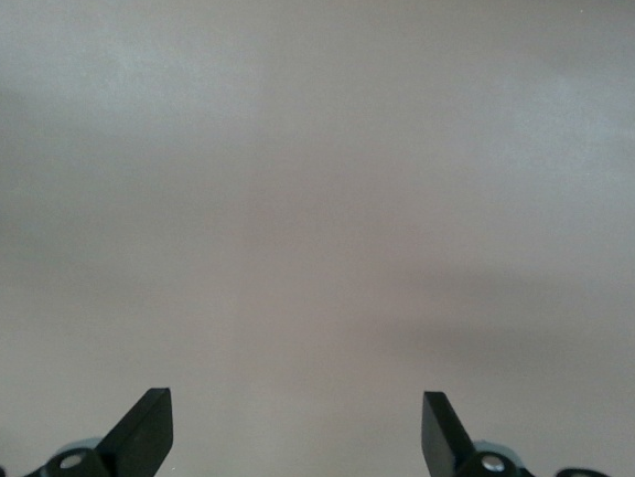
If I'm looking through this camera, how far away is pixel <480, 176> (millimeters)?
~537 millimeters.

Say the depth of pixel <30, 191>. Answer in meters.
~0.553 meters.

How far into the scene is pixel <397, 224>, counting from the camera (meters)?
~0.551 meters.

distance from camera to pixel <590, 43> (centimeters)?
~50.4 centimeters.

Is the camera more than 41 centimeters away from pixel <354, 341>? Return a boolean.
True

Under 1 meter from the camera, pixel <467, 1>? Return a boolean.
True

